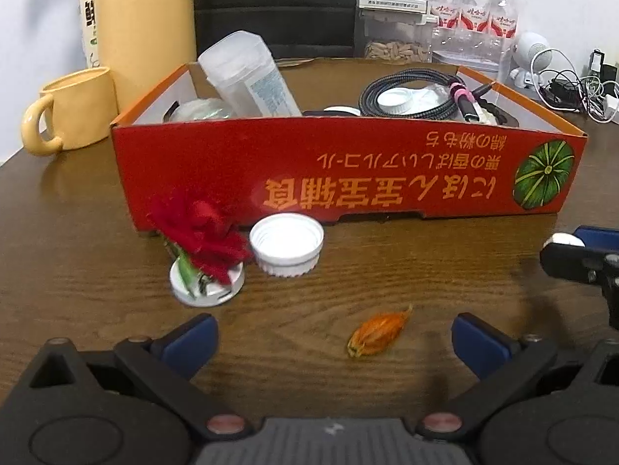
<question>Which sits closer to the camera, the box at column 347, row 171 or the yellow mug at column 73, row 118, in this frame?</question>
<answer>The box.</answer>
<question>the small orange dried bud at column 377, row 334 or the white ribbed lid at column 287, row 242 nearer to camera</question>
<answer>The small orange dried bud.</answer>
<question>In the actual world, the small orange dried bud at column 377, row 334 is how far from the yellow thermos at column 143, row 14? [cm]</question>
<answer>43.6 centimetres.</answer>
